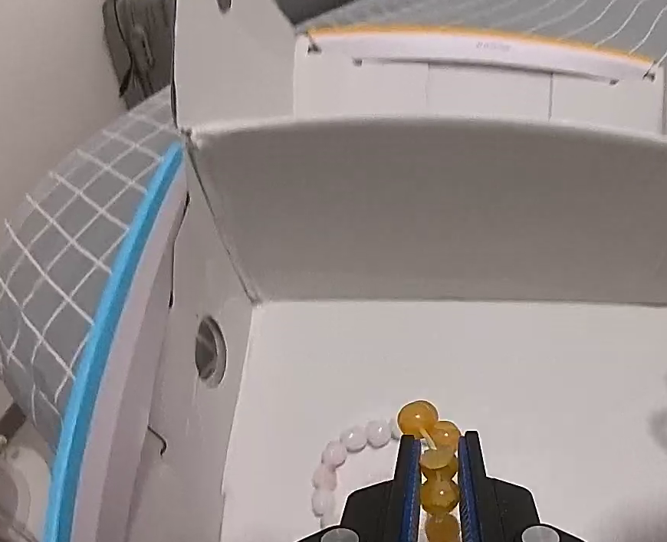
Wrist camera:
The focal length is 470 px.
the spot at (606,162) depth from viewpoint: 17.3 centimeters.
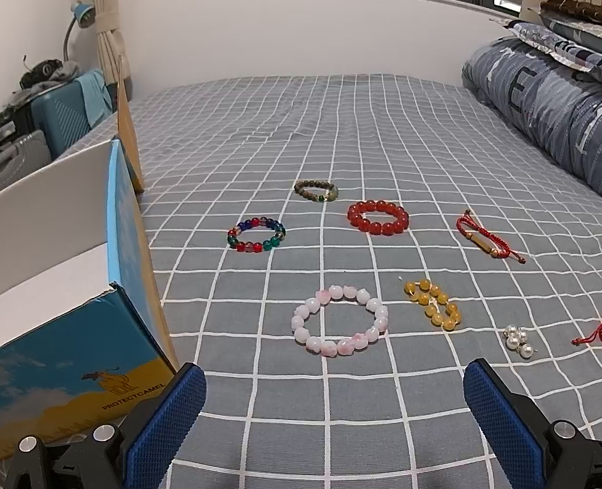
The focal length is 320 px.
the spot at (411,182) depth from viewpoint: 46.3 centimeters.
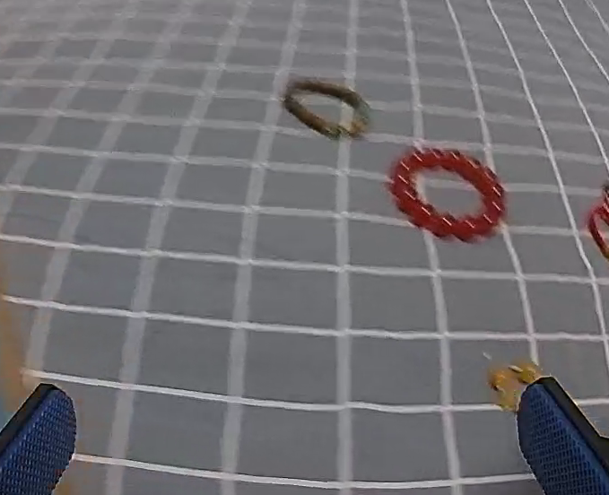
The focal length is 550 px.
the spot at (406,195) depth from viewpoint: 31.6 centimeters.
